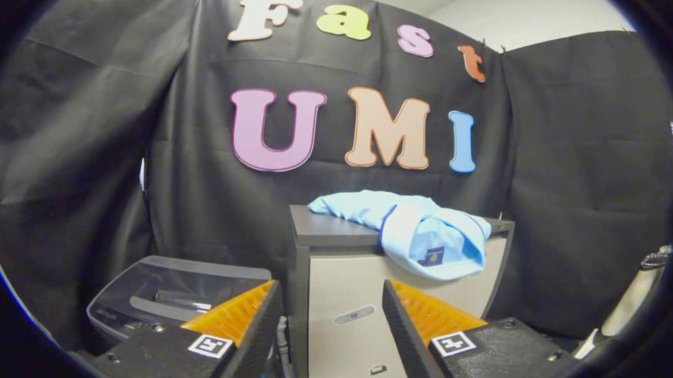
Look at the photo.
Depth-wise, the tall pale cabinet at (x=348, y=351) or the grey machine at (x=171, y=300): which comes first?
A. the grey machine
B. the tall pale cabinet
Answer: B
Depth-wise, the point at (x=474, y=282) or the light blue shirt at (x=411, y=229): which comes first?
A. the point at (x=474, y=282)
B. the light blue shirt at (x=411, y=229)
Answer: B
Depth-wise, the point at (x=533, y=226) or the point at (x=166, y=253): which comes first?
A. the point at (x=533, y=226)
B. the point at (x=166, y=253)
Answer: B
Depth-wise, the point at (x=382, y=35) or the point at (x=134, y=228): which comes first?
A. the point at (x=382, y=35)
B. the point at (x=134, y=228)
Answer: B
Depth-wise, the point at (x=228, y=225) or the point at (x=513, y=215): which comes first?
A. the point at (x=228, y=225)
B. the point at (x=513, y=215)
Answer: A
How far off is the point at (x=134, y=228) from the grey machine at (x=171, y=300)?
A. 21.7 cm
B. 36.3 cm
Answer: B
